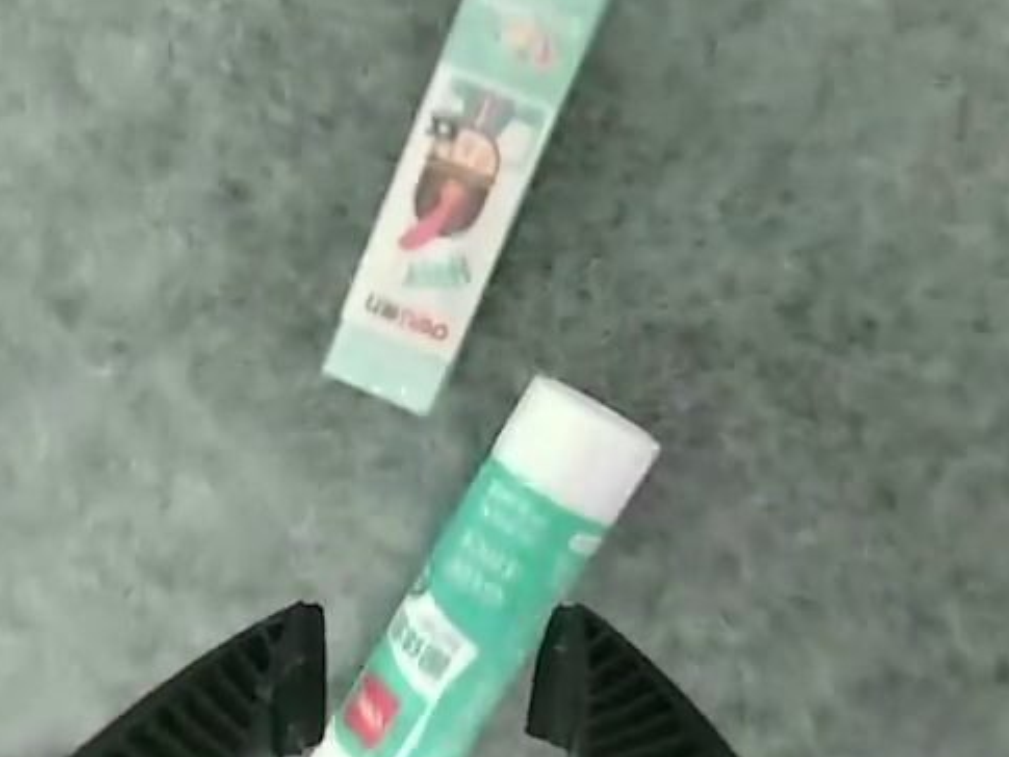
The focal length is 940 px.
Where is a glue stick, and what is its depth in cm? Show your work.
Position in the image: (492, 587)
Opposite edges: (396, 612), (510, 681)
Size in pixels = √((510 − 396)² + (681 − 612)²) = 133 px
Actual size ≈ 1.9 cm
Distance from the camera = focal length × actual size / size in pixels = 940 × 1.9 / 133 = 13.4 cm
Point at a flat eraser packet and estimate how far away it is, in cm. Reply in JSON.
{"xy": [467, 184], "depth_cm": 12.4}
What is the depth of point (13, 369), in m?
0.150
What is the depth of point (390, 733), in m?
0.135
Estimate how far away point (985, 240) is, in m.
0.123
